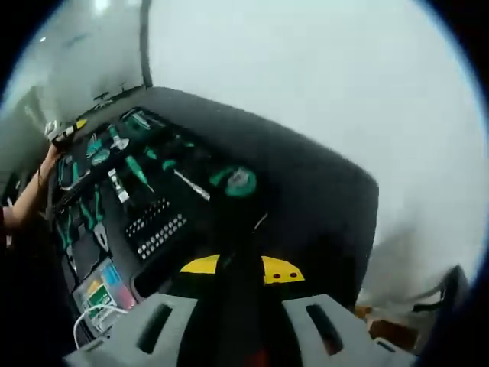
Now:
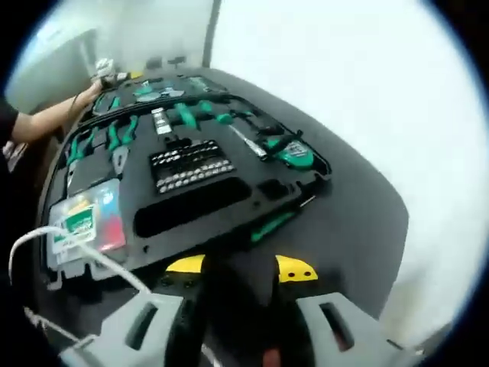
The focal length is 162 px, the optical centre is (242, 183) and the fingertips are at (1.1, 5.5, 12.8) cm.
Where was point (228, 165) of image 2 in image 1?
[182, 219]
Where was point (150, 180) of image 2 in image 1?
[131, 252]
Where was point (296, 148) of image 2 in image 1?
[238, 177]
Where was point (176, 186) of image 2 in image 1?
[151, 251]
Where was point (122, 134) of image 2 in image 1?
[93, 210]
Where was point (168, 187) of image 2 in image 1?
[146, 254]
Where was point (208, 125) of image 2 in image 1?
[158, 176]
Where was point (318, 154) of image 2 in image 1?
[260, 172]
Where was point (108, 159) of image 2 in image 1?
[93, 240]
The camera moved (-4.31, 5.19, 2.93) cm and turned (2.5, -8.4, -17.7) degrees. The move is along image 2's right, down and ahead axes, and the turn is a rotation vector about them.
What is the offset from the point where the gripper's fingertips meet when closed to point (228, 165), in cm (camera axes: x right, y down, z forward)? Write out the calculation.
Same point in image 1: (182, 219)
Lens distortion: small
Without the rotation = (182, 219) rotated by (-2.5, 8.4, 17.7) degrees = (198, 209)
Parallax in y = 209 - 165 = 44 px
Pixels from centre = 209 - 183 = 26 px
Depth = (focal length · move down - pixels from centre · move ahead) / parallax = (162 · 5.19 - 26 · 2.93) / 44 = (840.78 - 76.18) / 44 = 764.6 / 44 = 17.4 cm
Right of the camera = (x - centre x) · depth / focal length = (228 - 242) · 17.4 / 162 = -1.5 cm
Down from the camera = (y - centre y) · depth / focal length = (165 - 183) · 17.4 / 162 = -1.9 cm
Offset = (right, down, depth) - fingertips = (-1.5, -1.9, 17.4) - (1.1, 5.5, 12.8) = (-2.6, -7.4, 4.6) cm
Between the fingers? no
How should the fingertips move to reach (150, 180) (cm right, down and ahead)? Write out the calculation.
Same point in image 1: (131, 252)
Lens distortion: too large to triangulate
Depth ≈ 13.7 cm
Right of the camera ≈ -8.8 cm
Down from the camera ≈ -0.2 cm
Offset = (right, down, depth) - fingertips = (-8.8, -0.2, 13.7) - (1.1, 5.5, 12.8) = (-9.9, -5.7, 0.9) cm
Between the fingers? no
